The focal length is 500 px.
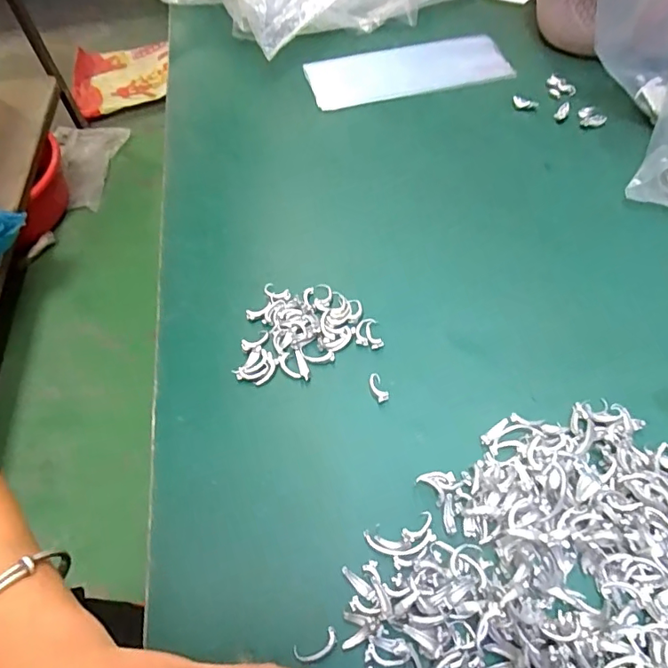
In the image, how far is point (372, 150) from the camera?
1.439 feet

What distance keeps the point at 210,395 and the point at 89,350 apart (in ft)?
3.406

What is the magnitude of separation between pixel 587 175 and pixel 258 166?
0.906ft

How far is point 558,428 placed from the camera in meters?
0.292

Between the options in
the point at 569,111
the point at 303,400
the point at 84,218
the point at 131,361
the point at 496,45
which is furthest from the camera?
the point at 84,218

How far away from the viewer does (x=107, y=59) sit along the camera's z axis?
1.770 metres

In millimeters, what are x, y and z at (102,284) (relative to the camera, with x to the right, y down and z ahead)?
(-630, -134, 1370)

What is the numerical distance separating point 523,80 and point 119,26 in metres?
2.135

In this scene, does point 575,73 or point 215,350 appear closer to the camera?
point 215,350

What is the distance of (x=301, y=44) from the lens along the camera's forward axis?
492 mm

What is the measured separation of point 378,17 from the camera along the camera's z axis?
21.77 inches

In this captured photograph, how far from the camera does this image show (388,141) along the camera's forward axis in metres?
0.441

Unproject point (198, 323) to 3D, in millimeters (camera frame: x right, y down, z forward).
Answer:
(-94, -7, 348)

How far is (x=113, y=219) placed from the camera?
142.3 centimetres

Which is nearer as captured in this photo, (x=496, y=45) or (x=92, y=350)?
(x=496, y=45)

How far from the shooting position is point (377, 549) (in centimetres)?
25.9

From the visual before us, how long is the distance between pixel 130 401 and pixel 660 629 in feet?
3.382

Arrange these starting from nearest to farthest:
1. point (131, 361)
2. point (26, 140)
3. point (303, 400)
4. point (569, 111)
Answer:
point (303, 400), point (569, 111), point (131, 361), point (26, 140)

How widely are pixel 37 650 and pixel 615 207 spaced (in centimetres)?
45.8

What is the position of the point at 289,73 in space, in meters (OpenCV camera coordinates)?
(-0.043, -0.250, 0.482)

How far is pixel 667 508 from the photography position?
25.6cm

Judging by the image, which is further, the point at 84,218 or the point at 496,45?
the point at 84,218

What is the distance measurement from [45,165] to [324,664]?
1400mm
